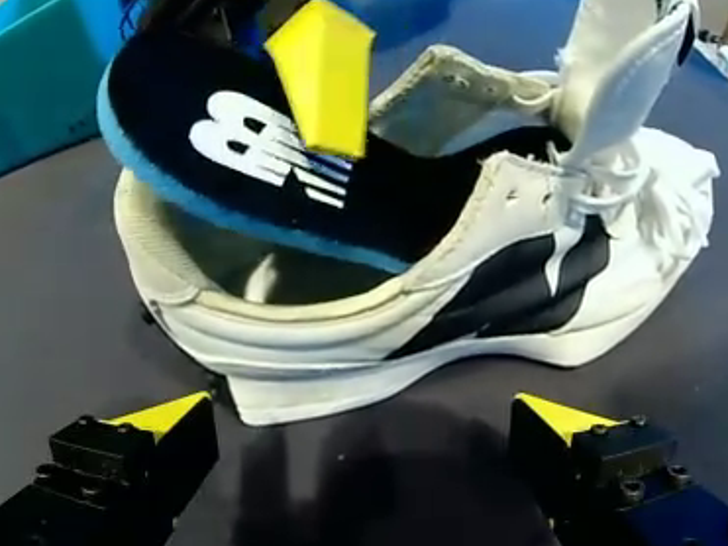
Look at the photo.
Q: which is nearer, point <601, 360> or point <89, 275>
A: Point <601, 360>
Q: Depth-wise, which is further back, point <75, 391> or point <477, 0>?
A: Point <477, 0>
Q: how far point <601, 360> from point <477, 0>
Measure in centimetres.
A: 40.8 cm
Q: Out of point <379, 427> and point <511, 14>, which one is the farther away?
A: Point <511, 14>
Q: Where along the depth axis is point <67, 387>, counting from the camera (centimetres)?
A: 19.4 cm
